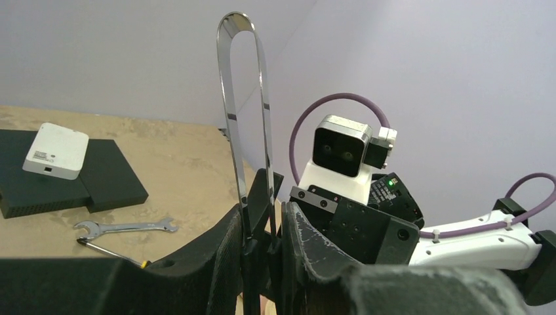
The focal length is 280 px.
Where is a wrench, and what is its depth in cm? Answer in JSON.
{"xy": [97, 229], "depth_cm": 44.5}
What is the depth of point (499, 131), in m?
0.67
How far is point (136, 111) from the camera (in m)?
0.73
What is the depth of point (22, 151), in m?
0.44
